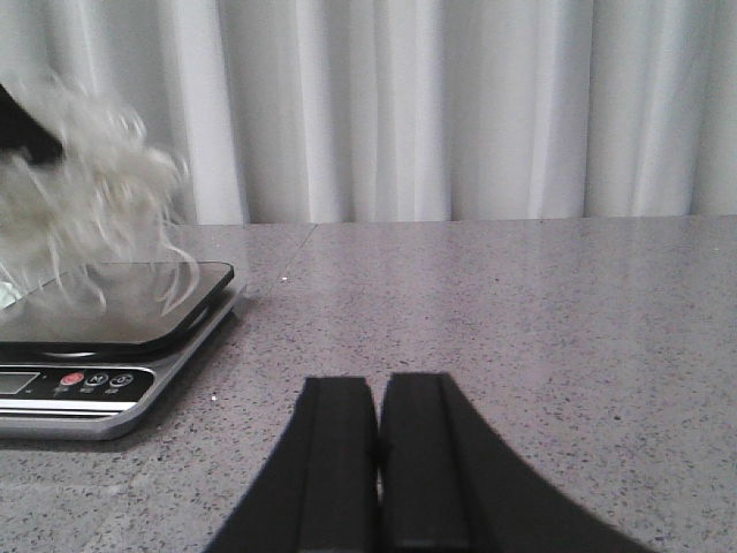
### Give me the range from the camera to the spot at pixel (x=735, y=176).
roughly 684 mm

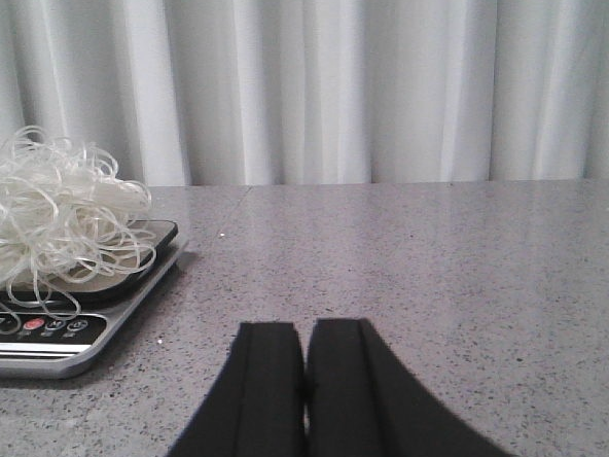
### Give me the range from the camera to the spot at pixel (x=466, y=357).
roughly 320 mm

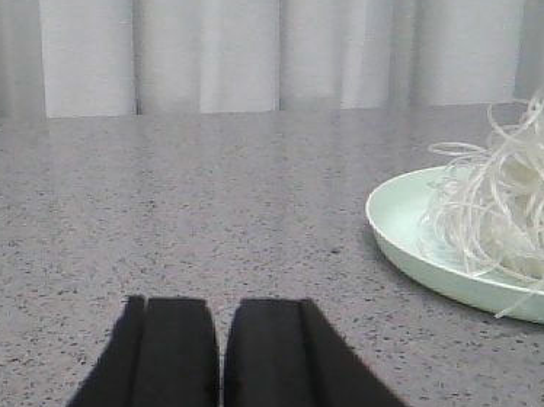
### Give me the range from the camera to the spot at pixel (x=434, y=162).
roughly 562 mm

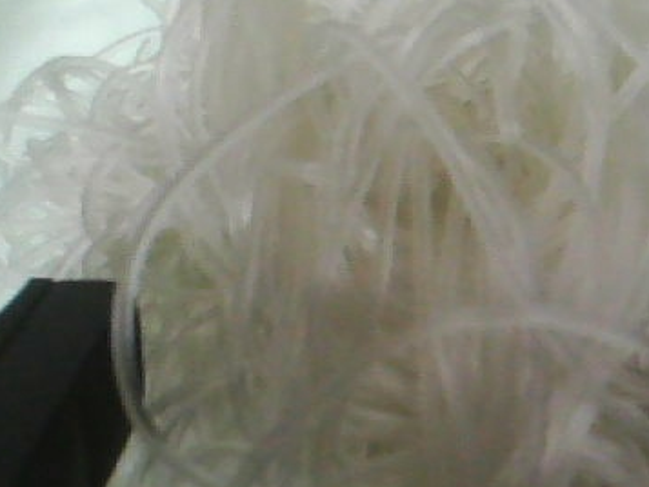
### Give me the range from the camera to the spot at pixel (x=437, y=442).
roughly 93 mm

